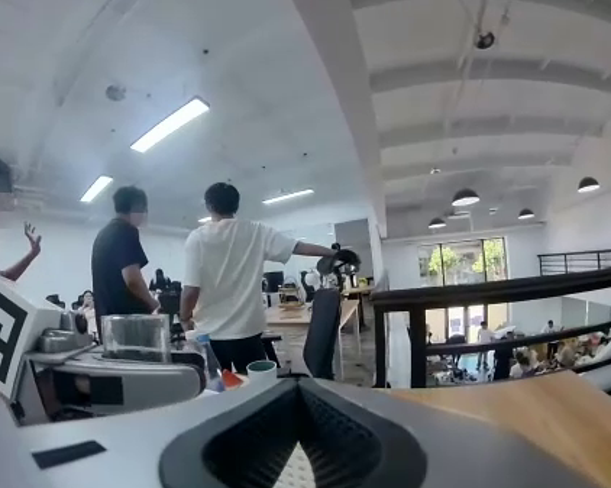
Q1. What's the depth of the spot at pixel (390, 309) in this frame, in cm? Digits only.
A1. 79.0

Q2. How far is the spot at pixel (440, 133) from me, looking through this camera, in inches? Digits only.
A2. 149.7

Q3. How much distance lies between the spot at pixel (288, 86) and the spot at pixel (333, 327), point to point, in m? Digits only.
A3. 3.259

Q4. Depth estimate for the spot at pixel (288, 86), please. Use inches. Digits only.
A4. 111.0

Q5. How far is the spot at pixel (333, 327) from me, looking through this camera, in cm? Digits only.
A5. 89.2

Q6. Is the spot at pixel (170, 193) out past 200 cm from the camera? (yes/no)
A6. yes

